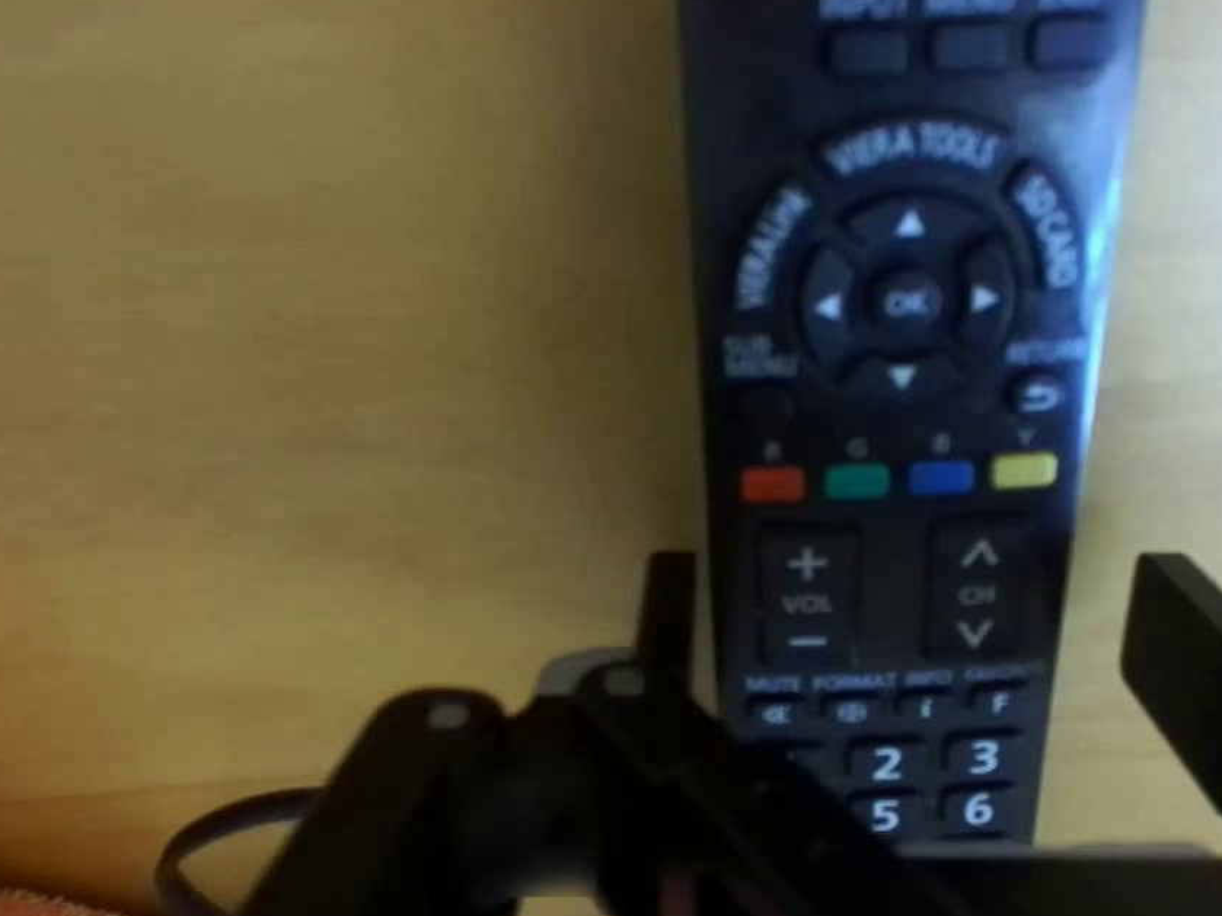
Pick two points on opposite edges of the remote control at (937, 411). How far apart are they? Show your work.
Real size: about 4.8 cm
Opposite edges: (705, 411), (1091, 411)
Apparent size = 1091 - 705 = 386 px
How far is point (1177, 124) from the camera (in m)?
0.141
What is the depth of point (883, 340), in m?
0.128
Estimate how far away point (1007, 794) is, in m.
0.162
